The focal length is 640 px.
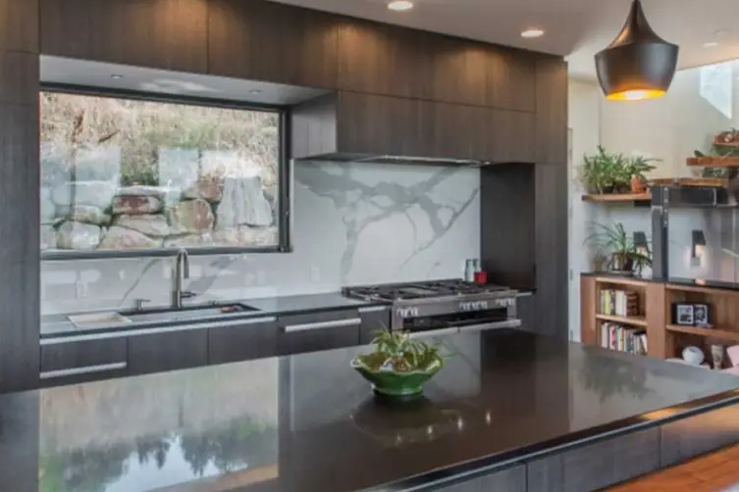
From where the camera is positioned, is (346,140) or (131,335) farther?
(346,140)

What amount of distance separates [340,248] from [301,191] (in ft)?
1.72

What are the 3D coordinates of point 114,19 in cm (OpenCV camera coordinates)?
(-127, -113, 306)

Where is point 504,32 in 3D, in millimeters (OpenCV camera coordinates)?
(924, -1467, 4421)

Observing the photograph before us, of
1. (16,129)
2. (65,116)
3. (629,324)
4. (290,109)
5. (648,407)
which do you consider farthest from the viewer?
(629,324)

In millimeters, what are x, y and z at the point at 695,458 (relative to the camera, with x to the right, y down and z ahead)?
(956, 625, 1979)

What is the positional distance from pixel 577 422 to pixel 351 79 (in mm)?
2769

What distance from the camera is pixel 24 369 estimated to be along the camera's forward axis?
289 centimetres

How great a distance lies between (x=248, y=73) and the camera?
351cm

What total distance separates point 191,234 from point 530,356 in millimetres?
2318

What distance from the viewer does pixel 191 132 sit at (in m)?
3.97

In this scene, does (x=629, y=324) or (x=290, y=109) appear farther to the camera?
(x=629, y=324)

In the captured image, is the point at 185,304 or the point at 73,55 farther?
the point at 185,304

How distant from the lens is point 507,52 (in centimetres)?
480

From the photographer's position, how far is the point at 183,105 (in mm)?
3918

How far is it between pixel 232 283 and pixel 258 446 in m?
2.74

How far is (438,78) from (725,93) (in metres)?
4.54

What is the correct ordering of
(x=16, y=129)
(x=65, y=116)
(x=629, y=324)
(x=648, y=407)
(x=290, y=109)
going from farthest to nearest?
1. (x=629, y=324)
2. (x=290, y=109)
3. (x=65, y=116)
4. (x=16, y=129)
5. (x=648, y=407)

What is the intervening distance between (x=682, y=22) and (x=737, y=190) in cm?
245

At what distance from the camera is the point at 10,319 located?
2.85m

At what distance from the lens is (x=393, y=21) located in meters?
4.09

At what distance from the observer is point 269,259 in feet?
14.1

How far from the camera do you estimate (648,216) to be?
21.5 feet
